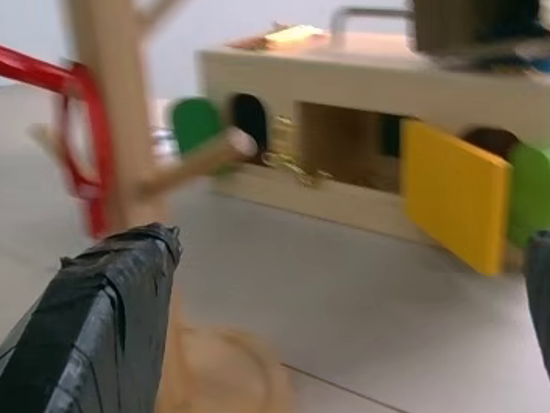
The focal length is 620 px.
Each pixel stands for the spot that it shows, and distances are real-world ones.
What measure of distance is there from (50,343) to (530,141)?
1.151ft

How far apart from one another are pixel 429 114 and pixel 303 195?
128 mm

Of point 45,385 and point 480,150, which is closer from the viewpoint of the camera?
point 45,385

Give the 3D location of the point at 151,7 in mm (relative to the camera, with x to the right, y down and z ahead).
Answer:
(-47, -76, 232)

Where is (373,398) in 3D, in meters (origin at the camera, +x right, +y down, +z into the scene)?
(0.047, 0.092, 0.296)

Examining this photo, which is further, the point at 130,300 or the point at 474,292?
the point at 474,292

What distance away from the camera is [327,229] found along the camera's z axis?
470 millimetres

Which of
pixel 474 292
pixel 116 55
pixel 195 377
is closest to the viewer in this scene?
pixel 116 55

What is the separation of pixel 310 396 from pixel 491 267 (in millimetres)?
138

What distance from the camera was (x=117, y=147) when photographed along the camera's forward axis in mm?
222

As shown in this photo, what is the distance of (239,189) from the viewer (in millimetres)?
518

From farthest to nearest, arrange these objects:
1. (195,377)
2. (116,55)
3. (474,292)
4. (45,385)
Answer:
(474,292) > (195,377) > (116,55) > (45,385)

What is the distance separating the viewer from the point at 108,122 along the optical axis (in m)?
0.22

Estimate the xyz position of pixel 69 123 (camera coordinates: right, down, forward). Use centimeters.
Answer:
(-7.6, -3.1, 22.7)

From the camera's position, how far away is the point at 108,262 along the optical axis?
0.262ft

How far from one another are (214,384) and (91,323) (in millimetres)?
242

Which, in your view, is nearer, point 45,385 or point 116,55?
point 45,385

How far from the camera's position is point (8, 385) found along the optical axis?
60 millimetres

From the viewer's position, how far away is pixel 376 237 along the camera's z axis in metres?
0.45

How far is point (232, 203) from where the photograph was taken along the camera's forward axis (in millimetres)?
524

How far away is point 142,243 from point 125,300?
1.7cm

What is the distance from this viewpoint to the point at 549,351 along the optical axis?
0.306 feet

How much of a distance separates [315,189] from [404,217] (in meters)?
0.07
